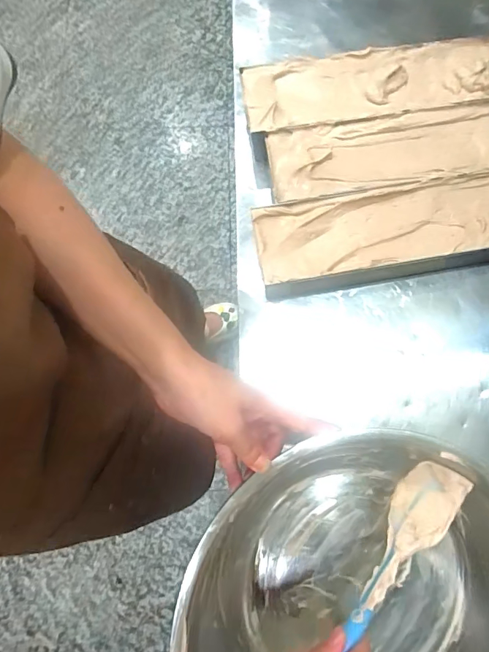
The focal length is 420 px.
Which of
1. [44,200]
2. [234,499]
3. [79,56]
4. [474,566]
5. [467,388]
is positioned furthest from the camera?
[79,56]

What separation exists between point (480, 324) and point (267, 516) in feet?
1.168

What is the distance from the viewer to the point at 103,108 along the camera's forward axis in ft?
5.241

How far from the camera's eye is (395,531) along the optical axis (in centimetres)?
37.6

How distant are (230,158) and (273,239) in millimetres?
1124

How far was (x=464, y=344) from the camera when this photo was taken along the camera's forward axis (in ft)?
1.689

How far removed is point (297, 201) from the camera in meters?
0.504

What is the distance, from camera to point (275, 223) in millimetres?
503

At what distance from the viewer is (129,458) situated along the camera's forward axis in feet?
1.424

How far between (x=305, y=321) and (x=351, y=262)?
10.7cm

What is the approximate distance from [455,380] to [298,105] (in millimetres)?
406

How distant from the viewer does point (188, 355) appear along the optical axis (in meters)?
0.342

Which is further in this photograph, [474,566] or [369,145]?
[369,145]

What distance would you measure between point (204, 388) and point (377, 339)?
28.1 centimetres

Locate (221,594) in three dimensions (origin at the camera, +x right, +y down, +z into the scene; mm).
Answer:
(-19, 267, 434)

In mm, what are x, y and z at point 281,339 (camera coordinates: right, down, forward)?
(52, 16, 555)

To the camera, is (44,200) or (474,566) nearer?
(44,200)

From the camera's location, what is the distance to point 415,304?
1.729 feet

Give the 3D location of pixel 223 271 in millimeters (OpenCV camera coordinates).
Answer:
(-59, -186, 1412)

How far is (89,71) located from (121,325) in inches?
67.36

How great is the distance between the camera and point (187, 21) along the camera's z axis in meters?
1.666

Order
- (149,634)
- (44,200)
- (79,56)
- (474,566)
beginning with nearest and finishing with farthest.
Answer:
(44,200) → (474,566) → (149,634) → (79,56)
